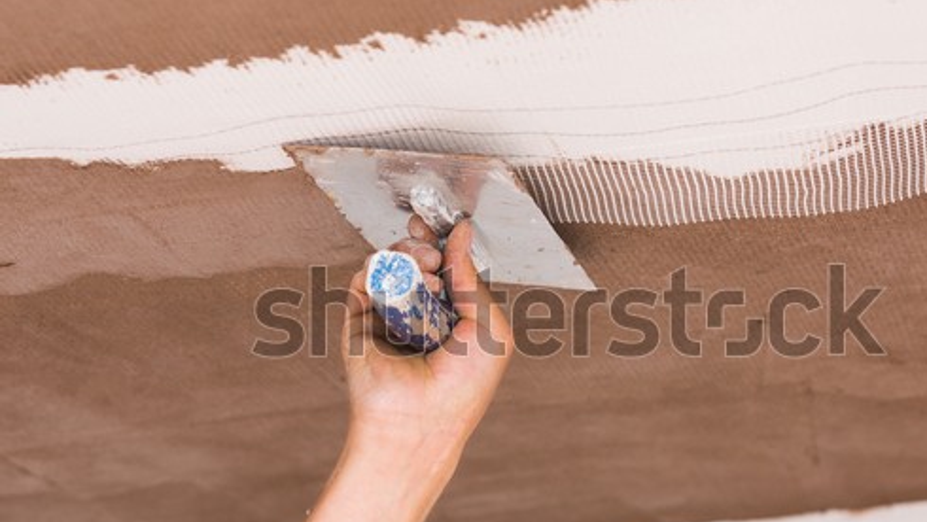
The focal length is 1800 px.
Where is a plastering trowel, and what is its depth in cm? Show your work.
Location: (441, 208)
Edge pixels: (286, 148), (593, 288)
Span in pixels = sqrt((593 - 286)**2 + (288 - 148)**2) = 337 px
Real span ~ 24.0 cm
Distance from the camera = focal length * real span / span in pixels = 1800 * 24.0 / 337 = 128.2 cm
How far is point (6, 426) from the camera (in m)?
1.659
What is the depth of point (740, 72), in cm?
117.5
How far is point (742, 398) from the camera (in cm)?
160.9
